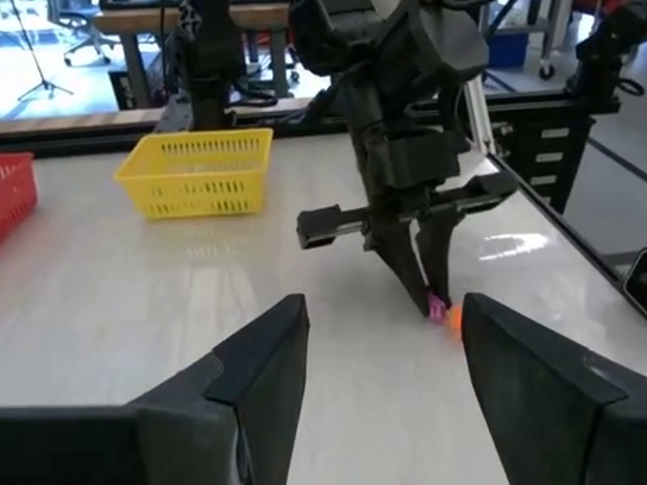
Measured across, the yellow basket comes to 14.7cm.
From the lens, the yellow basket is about 45.0cm away.
